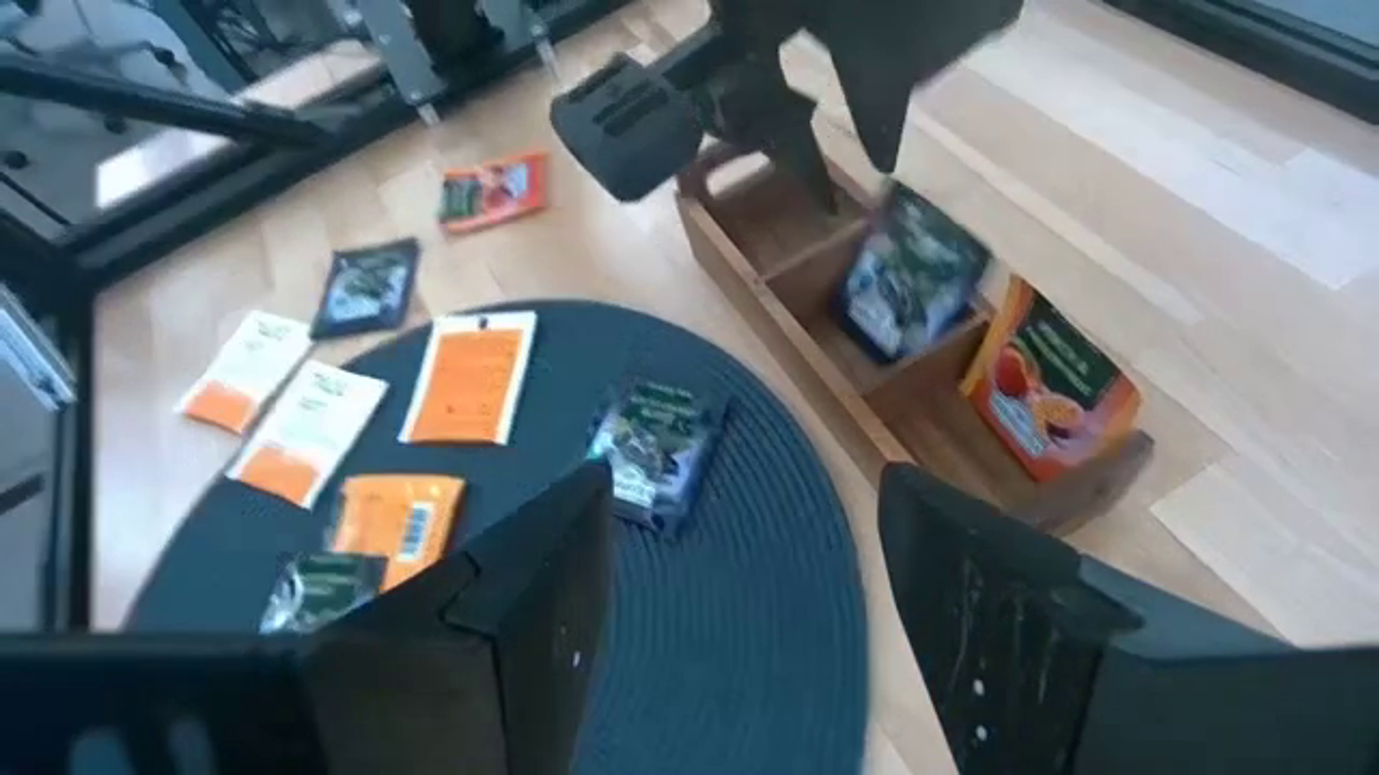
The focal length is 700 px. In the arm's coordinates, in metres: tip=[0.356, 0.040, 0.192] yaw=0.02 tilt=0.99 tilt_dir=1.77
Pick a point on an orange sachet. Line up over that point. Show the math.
Orange sachet: at (1043, 377)
Going straight down, the gripper lands at: (854, 719)
Gap right in the image ≈ 0.091 m
Gap up in the image ≈ 0.109 m
Image right, in the arm's axes = (cos(yaw), sin(yaw)) = (cos(0.02), sin(0.02)) = (1.000, 0.020)
Image up, in the arm's axes = (-sin(yaw), cos(yaw)) = (-0.020, 1.000)
Move = gap right × image right + gap up × image up = 0.091 × (1.000, 0.020) + 0.109 × (-0.020, 1.000) = (0.089, 0.111) m
New position = tip + move = (0.356, 0.040) + (0.089, 0.111) = (0.445, 0.151) m
Length of the move = √(0.089² + 0.111²) = 0.142 m
Already lined up (within 0.02 m)? 0.142 ≥ 0.02, so no
